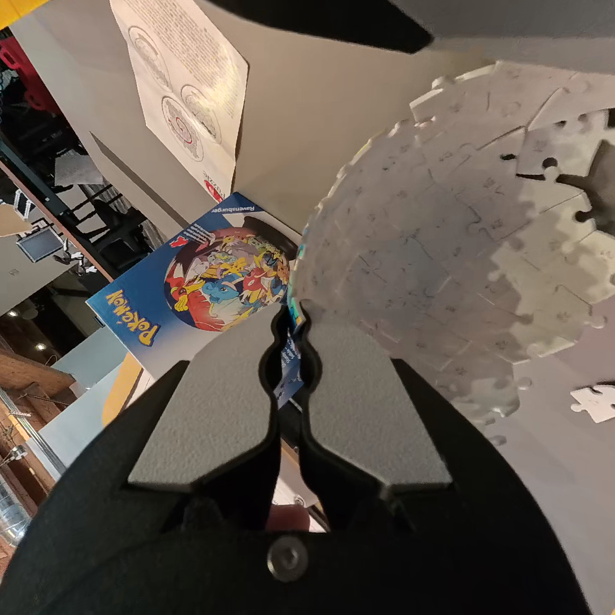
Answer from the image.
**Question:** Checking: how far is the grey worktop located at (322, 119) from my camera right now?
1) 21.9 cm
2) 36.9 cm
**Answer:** 1) 21.9 cm

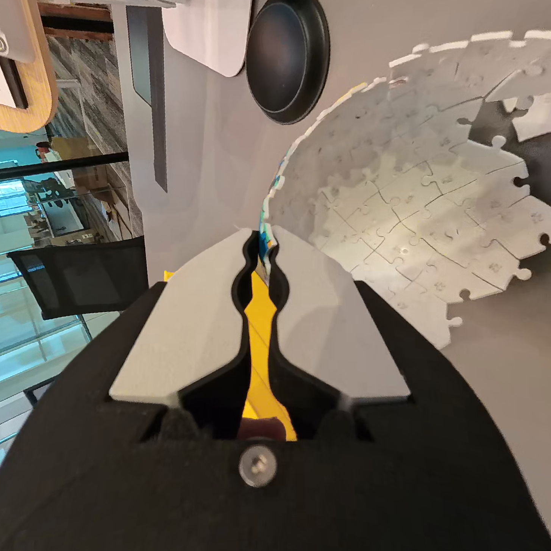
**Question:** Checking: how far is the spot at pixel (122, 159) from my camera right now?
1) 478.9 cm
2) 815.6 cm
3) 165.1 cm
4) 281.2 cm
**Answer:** 3) 165.1 cm

